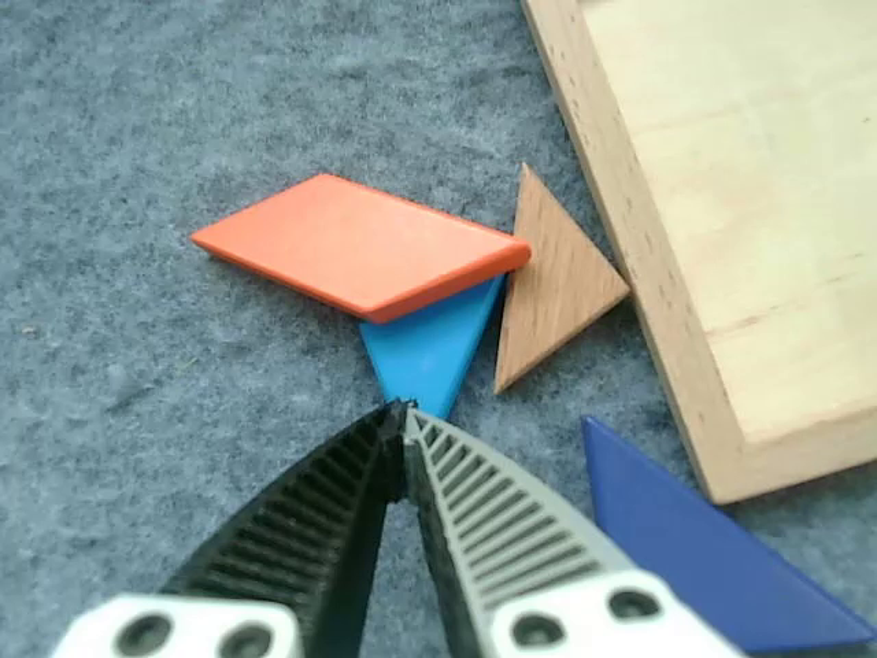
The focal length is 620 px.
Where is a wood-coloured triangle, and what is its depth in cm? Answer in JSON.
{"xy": [567, 284], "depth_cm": 12.0}
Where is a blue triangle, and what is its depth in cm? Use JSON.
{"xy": [759, 602], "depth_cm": 11.0}
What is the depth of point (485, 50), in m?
0.136
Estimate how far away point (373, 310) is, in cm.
11.7
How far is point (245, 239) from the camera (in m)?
0.129
